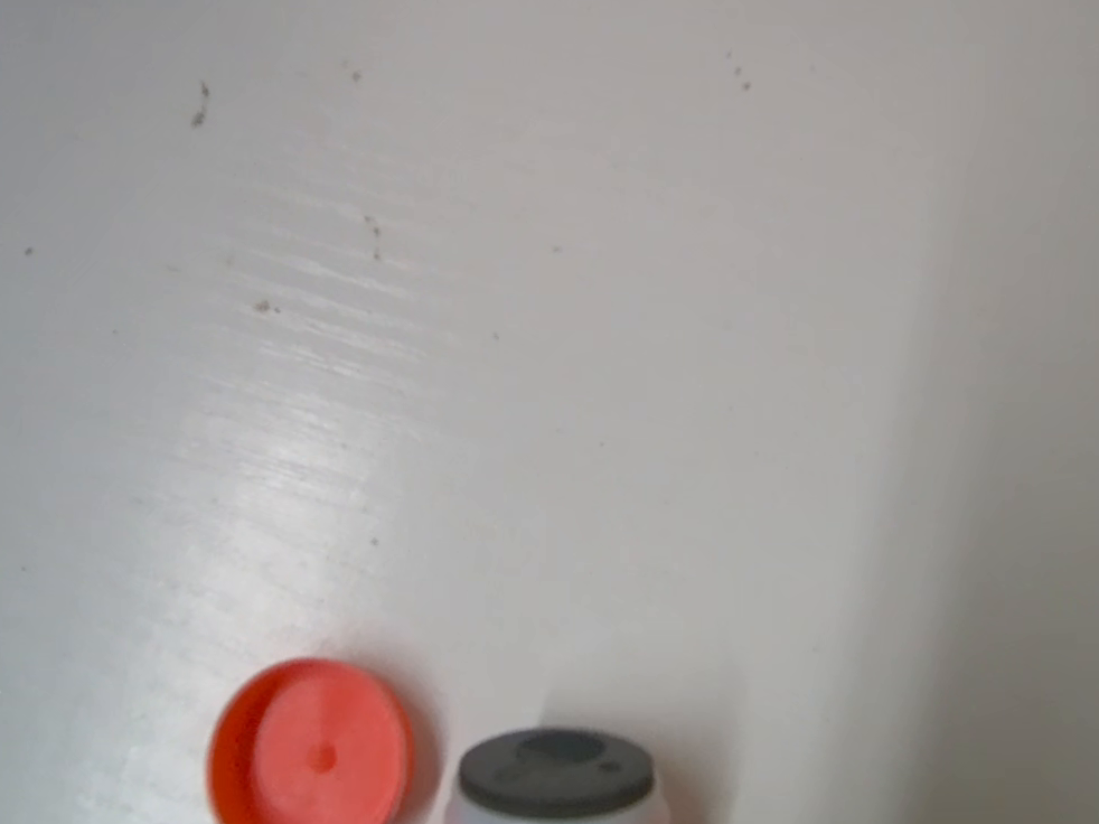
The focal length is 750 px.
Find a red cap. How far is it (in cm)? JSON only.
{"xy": [311, 739], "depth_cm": 10.1}
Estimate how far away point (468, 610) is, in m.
0.105
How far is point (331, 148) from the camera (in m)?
0.114
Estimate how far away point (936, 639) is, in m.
0.105
